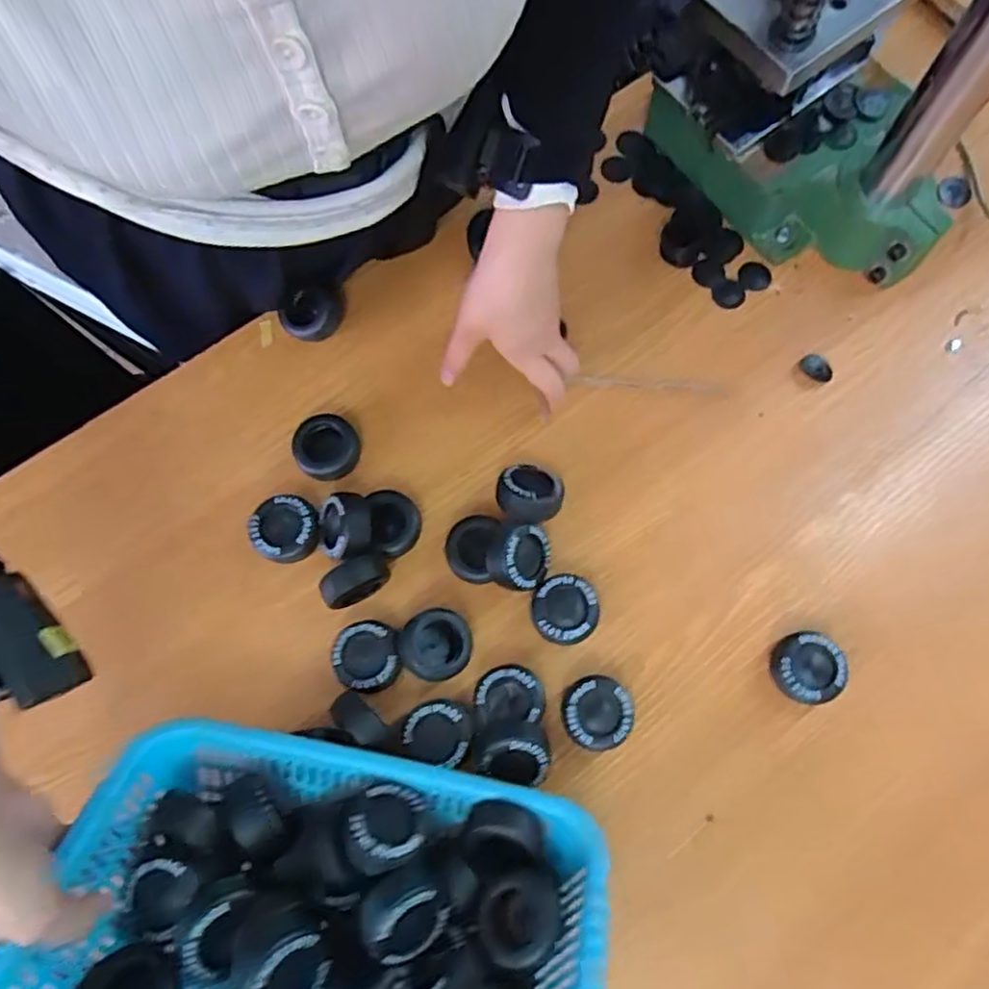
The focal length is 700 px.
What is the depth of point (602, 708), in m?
0.49
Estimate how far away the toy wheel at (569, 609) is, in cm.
52.4
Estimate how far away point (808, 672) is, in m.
0.50
